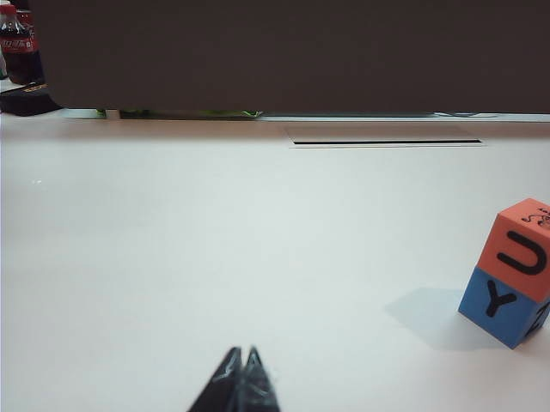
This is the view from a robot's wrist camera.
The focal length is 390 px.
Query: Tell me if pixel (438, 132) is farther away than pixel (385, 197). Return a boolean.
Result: True
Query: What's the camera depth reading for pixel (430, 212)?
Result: Approximately 50cm.
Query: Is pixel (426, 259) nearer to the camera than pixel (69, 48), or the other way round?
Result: The closer one is pixel (426, 259).
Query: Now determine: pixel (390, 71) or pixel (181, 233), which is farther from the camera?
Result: Pixel (390, 71) is farther.
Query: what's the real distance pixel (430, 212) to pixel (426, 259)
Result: ~11cm
